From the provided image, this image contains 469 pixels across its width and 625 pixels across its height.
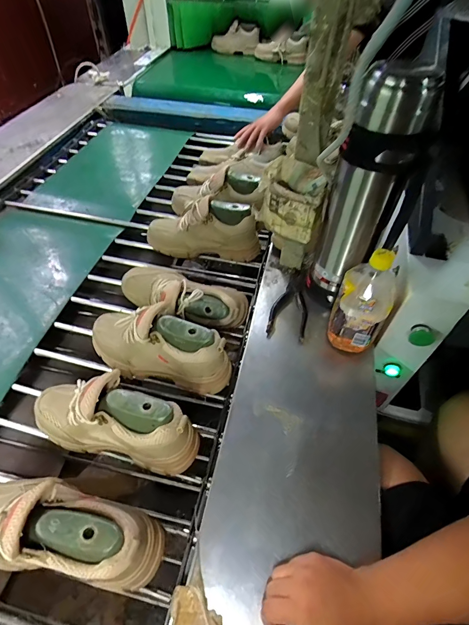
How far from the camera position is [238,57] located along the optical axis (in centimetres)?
225.4

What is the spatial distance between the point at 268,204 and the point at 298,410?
1.230ft

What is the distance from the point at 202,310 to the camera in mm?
629

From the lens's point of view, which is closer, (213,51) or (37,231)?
(37,231)

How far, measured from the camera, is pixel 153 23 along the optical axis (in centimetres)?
211.2

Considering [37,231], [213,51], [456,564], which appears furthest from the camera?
[213,51]

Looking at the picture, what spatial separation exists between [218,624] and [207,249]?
0.68 m

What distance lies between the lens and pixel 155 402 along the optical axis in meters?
0.47

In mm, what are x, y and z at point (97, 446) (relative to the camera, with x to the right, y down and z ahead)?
(-214, 209, 519)

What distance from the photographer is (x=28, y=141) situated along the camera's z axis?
1.22 m

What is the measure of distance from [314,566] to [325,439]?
0.18 m

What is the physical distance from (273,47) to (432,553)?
8.387ft

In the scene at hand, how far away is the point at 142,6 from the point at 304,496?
276.9 cm

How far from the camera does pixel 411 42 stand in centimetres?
107.7

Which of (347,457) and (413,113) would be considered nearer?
(413,113)

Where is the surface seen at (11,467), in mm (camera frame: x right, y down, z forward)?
(-563, 392, 839)

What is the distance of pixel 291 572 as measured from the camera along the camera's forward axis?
39.5cm

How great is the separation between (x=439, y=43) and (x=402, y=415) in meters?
0.89

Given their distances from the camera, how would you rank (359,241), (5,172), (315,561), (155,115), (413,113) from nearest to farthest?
(315,561), (413,113), (359,241), (5,172), (155,115)

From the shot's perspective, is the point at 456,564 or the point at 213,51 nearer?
the point at 456,564

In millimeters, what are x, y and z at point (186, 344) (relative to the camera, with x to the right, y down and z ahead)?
(-79, 53, 547)

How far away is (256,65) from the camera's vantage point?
87.70 inches

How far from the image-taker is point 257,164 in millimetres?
1019
